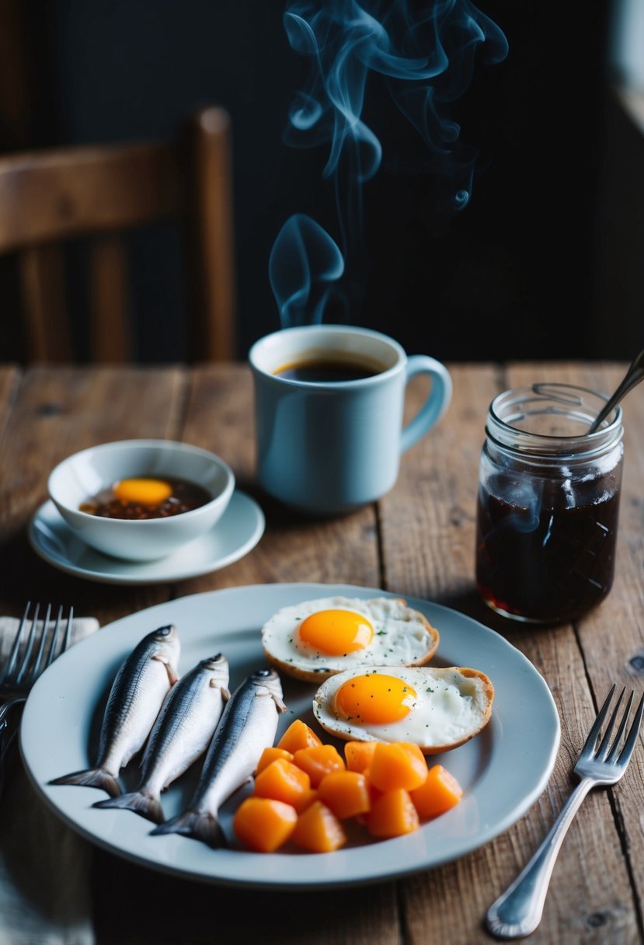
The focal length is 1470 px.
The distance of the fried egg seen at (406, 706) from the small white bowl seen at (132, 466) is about 28.5 centimeters.
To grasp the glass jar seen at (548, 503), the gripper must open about 7.6 centimeters.
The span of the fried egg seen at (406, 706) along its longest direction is 8.7 centimeters.
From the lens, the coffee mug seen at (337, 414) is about 88.5 centimeters away.
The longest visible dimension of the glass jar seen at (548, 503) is 12.9 centimeters.
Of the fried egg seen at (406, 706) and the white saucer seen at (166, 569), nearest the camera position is the fried egg.
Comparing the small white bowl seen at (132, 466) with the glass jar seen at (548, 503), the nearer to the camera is the glass jar.
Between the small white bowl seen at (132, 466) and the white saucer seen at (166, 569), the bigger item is the white saucer.
